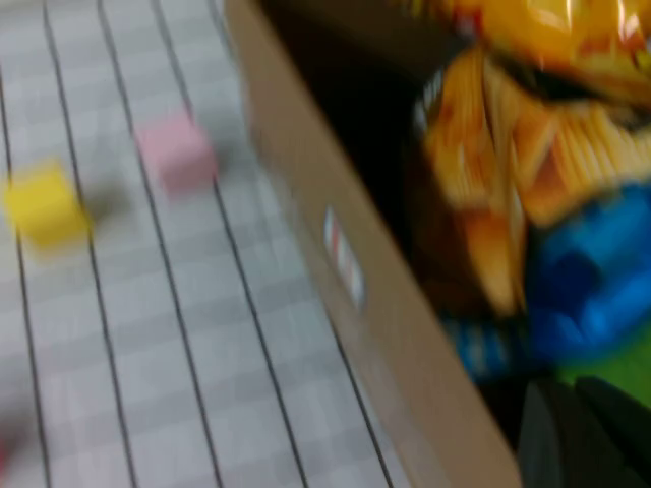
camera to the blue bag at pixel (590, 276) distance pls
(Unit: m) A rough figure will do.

0.19 meters

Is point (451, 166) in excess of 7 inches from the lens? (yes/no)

yes

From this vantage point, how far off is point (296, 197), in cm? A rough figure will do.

28 centimeters

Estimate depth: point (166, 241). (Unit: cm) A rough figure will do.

36 centimeters

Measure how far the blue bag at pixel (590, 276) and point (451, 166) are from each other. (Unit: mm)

84 millimeters

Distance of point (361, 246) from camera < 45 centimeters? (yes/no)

yes

